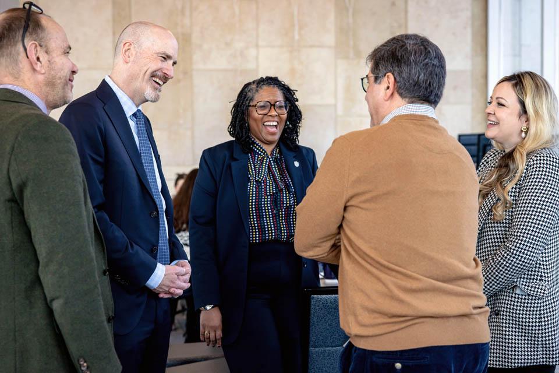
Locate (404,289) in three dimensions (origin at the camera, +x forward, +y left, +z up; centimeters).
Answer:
(156, -33, -27)

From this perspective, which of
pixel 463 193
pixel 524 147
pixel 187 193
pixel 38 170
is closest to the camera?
pixel 38 170

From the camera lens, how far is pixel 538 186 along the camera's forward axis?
2.17 m

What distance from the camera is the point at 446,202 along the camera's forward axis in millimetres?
1590

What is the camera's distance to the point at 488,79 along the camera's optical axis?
6453 millimetres

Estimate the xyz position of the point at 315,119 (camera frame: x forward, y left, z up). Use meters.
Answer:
(6.34, -0.38, 0.71)

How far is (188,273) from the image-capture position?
86.7 inches

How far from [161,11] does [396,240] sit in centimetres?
521

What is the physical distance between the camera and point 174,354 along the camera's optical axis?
330 cm

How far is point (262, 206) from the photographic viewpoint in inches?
102

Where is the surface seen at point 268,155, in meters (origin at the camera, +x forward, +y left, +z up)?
(2.77, 0.05, 0.14)

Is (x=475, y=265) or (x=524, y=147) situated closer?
(x=475, y=265)

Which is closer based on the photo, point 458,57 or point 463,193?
point 463,193

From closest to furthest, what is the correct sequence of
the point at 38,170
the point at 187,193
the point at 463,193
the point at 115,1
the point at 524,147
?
1. the point at 38,170
2. the point at 463,193
3. the point at 524,147
4. the point at 187,193
5. the point at 115,1

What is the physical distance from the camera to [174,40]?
2.38 meters

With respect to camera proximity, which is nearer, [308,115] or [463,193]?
[463,193]

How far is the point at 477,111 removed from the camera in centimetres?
654

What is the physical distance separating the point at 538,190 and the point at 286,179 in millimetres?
1050

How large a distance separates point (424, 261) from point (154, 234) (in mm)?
1007

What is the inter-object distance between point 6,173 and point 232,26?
202 inches

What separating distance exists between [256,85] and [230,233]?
739 millimetres

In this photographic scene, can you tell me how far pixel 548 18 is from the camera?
5602 mm

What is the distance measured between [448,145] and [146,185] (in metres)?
1.04
